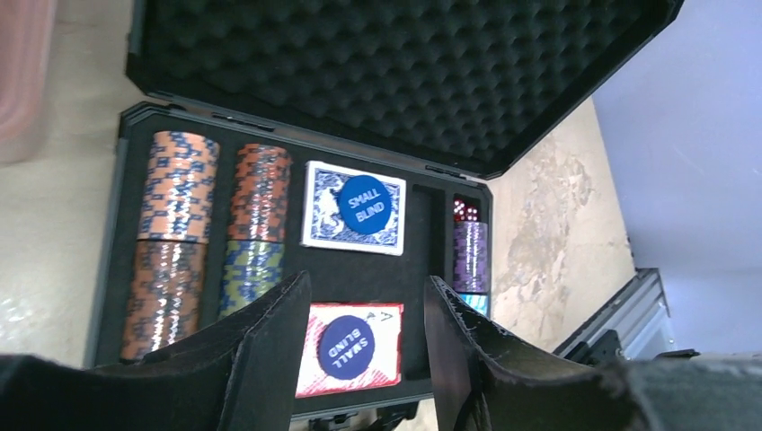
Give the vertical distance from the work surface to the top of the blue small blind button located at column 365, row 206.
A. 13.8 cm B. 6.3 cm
B
